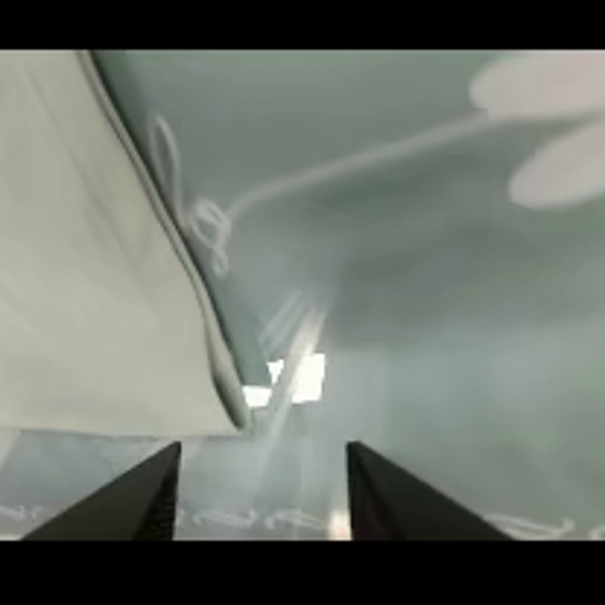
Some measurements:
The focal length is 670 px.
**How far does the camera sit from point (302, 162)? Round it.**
Roughly 18 cm

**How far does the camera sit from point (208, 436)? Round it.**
Roughly 27 cm

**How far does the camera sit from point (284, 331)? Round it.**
Roughly 22 cm

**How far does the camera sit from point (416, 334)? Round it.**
Roughly 21 cm

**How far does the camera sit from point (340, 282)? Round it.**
Roughly 20 cm

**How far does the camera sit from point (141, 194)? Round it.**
Roughly 20 cm

